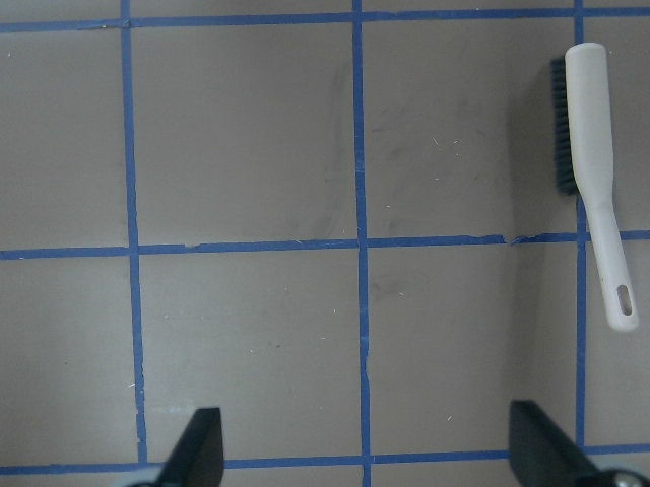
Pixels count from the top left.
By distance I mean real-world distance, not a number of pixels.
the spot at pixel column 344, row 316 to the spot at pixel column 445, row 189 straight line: 174 mm
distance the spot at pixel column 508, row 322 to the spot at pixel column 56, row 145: 518 mm
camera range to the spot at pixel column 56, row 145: 495 mm
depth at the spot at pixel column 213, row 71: 493 mm
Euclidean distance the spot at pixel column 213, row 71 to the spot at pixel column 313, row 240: 206 mm
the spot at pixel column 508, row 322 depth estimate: 513 mm
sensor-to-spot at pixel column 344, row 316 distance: 510 mm
